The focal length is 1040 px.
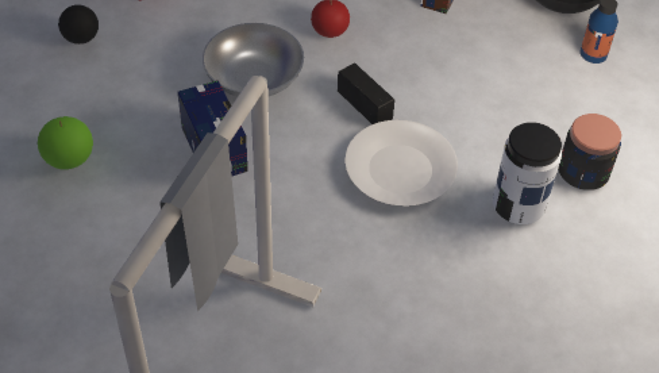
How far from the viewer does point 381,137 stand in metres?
1.664

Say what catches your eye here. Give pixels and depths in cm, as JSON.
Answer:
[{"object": "bottle", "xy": [600, 31], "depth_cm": 174.5}, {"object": "block", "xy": [365, 95], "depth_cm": 166.9}, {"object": "bowl", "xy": [253, 57], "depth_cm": 178.1}, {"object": "ball", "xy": [78, 25], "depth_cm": 174.8}]

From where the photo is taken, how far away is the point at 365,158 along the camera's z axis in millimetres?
1639

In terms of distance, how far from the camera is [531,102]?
173.8 centimetres

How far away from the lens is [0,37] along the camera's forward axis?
1.804 m

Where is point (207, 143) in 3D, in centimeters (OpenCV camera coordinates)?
(-13.0, -4.5, 111.0)

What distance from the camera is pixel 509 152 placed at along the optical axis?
1484 millimetres

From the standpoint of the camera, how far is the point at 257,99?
1.171 metres

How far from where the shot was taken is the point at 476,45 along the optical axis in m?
1.822

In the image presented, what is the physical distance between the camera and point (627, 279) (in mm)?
1516

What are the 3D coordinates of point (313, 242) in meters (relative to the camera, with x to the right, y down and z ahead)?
(-0.023, 0.083, 1.544)

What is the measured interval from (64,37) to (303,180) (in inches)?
19.67
